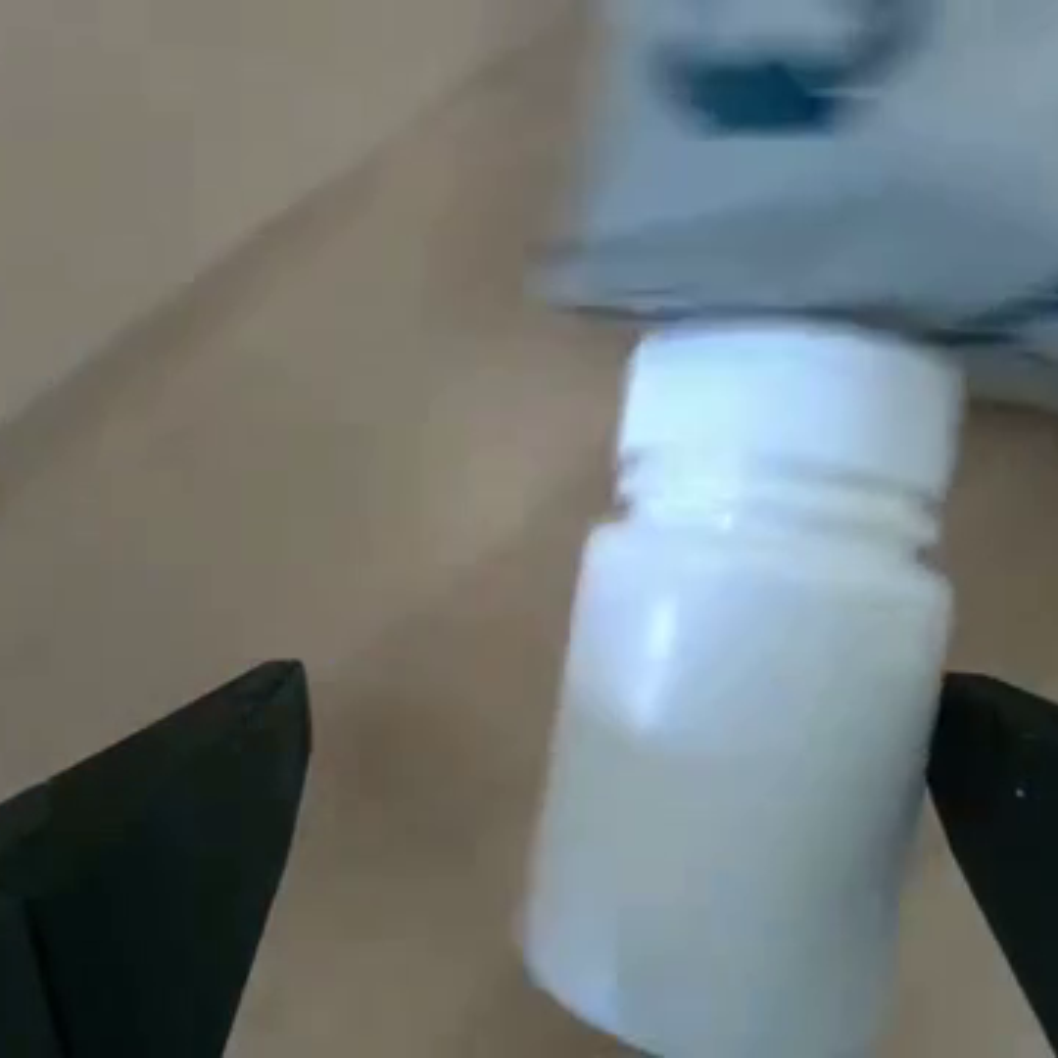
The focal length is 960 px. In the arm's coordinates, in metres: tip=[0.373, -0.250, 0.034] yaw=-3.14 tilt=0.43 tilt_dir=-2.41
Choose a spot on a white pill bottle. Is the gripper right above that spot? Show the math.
White pill bottle: pixel (742, 706)
Going straight down, the gripper lands at: (619, 703)
Offset right in the picture ≈ 0.004 m
Offset up in the picture ≈ 0.004 m
Picture right, in the arm's axes = (cos(yaw), sin(yaw)) = (cos(-3.14), sin(-3.14)) = (-1.000, -0.002)
Picture up, in the arm's axes = (-sin(yaw), cos(yaw)) = (0.002, -1.000)
Move = offset right · picture right + offset up · picture up = 0.004 · (-1.000, -0.002) + 0.004 · (0.002, -1.000) = (-0.004, -0.004) m
New position = tip + move = (0.373, -0.250) + (-0.004, -0.004) = (0.369, -0.254) m
Length of the move = √((-0.004)² + (-0.004)²) = 0.006 m
Lined up (within 0.02 m)? 0.006 < 0.02, so yes
